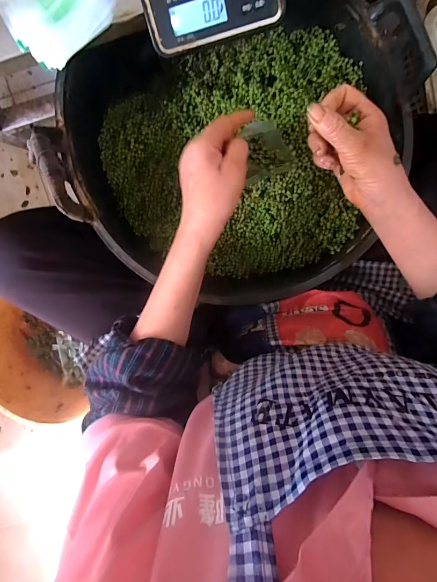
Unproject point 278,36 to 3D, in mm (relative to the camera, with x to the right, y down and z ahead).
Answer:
(97, -411, 493)

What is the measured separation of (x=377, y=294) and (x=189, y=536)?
0.370m

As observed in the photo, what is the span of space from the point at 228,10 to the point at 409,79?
238 millimetres

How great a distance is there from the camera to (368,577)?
6.37 inches

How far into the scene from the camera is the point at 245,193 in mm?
489

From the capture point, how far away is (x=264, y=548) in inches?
7.03

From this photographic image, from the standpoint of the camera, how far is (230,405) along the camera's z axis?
270 millimetres

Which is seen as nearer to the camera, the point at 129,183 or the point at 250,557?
the point at 250,557

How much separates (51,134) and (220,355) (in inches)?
13.61

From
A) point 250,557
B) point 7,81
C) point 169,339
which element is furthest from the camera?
point 7,81

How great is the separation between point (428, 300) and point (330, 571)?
26.6cm

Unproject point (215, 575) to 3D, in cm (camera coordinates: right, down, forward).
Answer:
(-0.2, 14.7, 18.1)

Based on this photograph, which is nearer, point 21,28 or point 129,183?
point 21,28

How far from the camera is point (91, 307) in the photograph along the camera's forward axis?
59.4cm

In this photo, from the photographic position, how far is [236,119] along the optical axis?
0.305 m

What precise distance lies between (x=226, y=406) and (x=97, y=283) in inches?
16.27

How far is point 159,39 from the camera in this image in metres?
0.344

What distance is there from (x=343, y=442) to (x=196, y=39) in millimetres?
414

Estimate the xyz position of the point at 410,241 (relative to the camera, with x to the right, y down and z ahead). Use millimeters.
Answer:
(187, -49, 316)

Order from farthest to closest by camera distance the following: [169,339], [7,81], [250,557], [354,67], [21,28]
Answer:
[7,81] → [354,67] → [21,28] → [169,339] → [250,557]

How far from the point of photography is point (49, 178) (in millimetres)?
355

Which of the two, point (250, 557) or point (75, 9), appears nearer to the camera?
point (250, 557)

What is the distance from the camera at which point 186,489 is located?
21.9 centimetres
